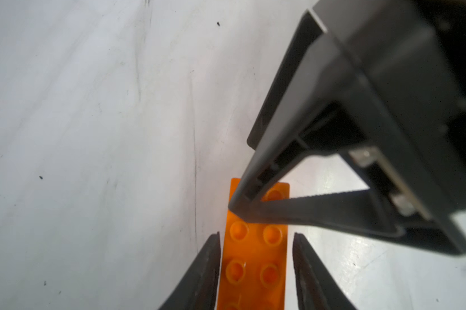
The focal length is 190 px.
Question: whats the distance gripper tips -> the orange studded plastic brick seen at (253, 270)
Give it in inches.
Answer: 0.5

